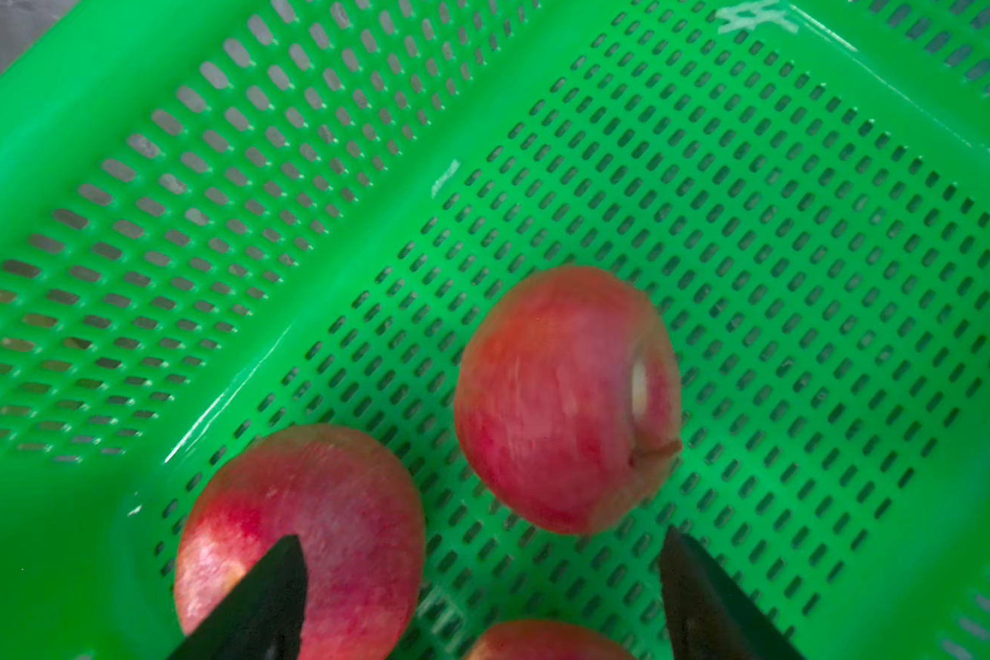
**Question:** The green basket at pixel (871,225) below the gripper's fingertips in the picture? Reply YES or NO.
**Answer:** NO

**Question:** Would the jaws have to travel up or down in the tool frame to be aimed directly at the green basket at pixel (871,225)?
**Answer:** Up

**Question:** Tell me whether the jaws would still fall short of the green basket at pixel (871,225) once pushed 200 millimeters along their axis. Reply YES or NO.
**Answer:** NO

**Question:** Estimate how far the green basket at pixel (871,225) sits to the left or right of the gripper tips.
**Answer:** Right 13.1 centimeters

